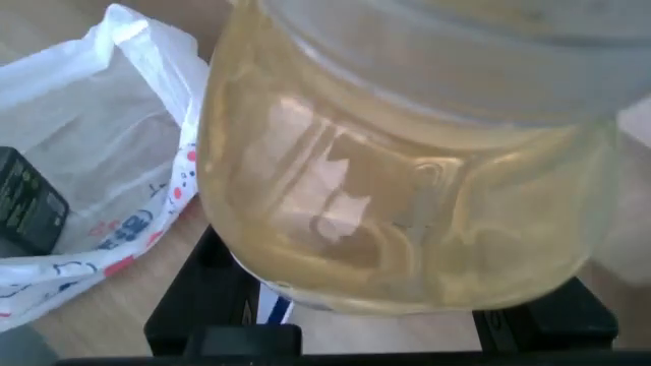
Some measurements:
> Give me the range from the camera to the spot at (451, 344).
0.363 meters
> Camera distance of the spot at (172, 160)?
0.396 meters
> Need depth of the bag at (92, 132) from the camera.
0.384 meters
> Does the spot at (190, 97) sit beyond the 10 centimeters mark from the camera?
yes
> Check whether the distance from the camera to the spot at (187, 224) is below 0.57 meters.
yes
